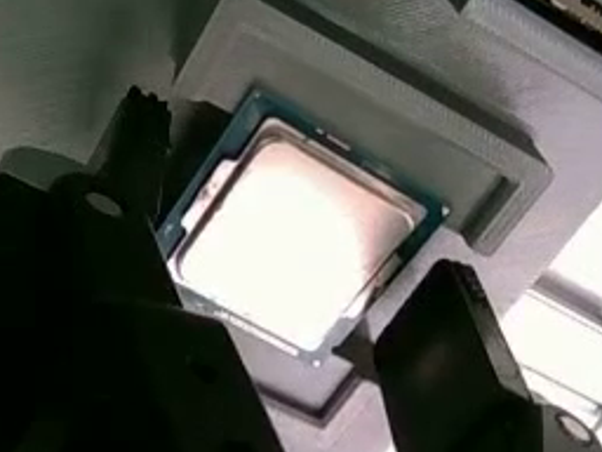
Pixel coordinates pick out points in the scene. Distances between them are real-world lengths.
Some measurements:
Next, the distance between the spot at (217, 314) and the spot at (219, 191). Around 24 mm, point to point.
How far into the scene is the spot at (219, 191), counting from the camera? 144 mm or so.
From this vantage point, how far off is the spot at (217, 314)? It's 157 mm away.
